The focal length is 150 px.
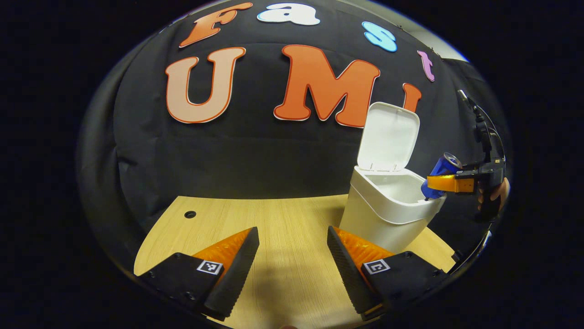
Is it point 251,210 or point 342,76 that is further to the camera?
point 251,210

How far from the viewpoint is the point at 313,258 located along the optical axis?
1.139ft

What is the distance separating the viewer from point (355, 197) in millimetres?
331

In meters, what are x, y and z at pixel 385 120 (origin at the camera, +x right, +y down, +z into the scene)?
(0.229, -0.128, 0.283)

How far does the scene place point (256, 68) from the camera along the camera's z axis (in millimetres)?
357

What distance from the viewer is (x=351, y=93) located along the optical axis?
0.42 m

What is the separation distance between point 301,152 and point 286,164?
0.07 m

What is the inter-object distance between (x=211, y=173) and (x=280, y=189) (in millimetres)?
289

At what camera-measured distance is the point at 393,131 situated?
0.30 meters

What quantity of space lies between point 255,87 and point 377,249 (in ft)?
1.66

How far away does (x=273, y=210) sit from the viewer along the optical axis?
0.55 meters

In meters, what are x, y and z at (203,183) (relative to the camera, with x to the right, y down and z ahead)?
(-0.366, 0.076, 0.529)

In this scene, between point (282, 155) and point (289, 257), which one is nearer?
point (289, 257)

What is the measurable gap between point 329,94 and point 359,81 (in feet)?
0.47

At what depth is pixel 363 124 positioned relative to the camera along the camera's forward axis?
48.5 centimetres

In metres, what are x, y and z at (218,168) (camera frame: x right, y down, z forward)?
(-0.275, 0.004, 0.506)

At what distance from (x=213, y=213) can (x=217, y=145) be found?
30.0 cm

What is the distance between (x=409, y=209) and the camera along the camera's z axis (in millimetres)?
181

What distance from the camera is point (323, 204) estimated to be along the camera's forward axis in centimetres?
60.4

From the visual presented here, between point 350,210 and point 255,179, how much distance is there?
36.2 cm
